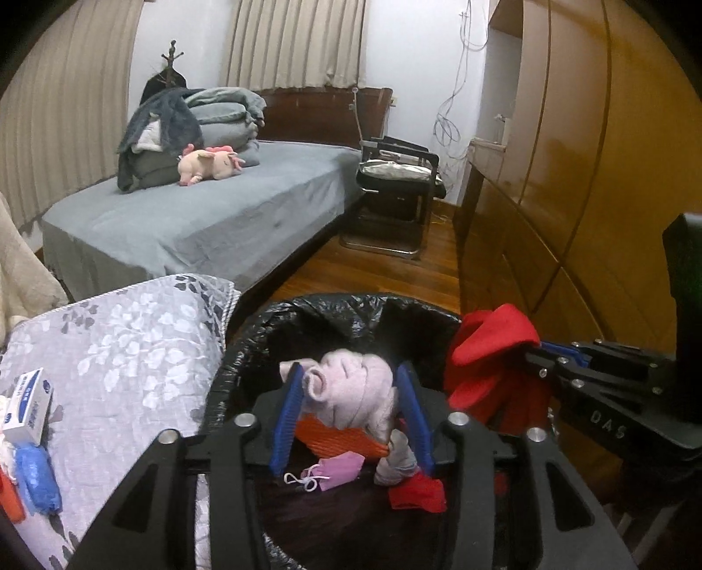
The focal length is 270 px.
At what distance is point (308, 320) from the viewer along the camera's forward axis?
0.915 feet

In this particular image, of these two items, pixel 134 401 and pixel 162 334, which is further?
pixel 162 334

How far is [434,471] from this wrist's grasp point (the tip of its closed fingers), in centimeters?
7.5

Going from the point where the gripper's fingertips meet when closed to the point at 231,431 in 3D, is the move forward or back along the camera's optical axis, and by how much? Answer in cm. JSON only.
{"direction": "back", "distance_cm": 6.3}

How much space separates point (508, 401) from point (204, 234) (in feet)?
2.46

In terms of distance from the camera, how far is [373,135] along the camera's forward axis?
1.89 meters

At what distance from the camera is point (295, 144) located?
1881mm

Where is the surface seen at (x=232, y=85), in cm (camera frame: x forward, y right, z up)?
(187.2, -119.4, 216.2)

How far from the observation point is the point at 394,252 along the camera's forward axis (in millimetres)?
1518

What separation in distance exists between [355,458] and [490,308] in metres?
0.71

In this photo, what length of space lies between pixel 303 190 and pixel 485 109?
67.48 inches

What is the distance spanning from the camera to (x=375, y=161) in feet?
4.34

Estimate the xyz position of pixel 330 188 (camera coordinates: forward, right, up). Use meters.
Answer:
(1.362, -0.112, 0.597)

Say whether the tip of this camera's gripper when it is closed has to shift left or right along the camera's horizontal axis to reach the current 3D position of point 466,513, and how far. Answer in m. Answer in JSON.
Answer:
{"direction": "right", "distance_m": 0.025}

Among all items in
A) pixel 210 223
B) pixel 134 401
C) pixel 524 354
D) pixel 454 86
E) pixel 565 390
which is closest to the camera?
pixel 565 390

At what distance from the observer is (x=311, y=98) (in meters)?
1.86

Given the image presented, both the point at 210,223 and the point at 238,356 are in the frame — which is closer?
the point at 238,356

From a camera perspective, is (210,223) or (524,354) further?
(210,223)

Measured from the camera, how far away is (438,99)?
1667mm

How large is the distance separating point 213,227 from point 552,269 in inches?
33.31

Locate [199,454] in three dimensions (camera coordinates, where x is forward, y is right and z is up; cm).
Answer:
(6.0, -4.5, -4.6)

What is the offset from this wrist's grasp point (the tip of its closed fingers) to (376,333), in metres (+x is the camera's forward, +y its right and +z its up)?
(0.173, 0.030, -0.004)

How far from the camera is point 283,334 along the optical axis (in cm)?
26.4

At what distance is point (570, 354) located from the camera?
0.12 metres

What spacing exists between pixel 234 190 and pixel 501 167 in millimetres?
1076

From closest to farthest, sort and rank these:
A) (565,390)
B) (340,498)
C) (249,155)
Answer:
(565,390) → (340,498) → (249,155)

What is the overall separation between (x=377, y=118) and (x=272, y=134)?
998 mm
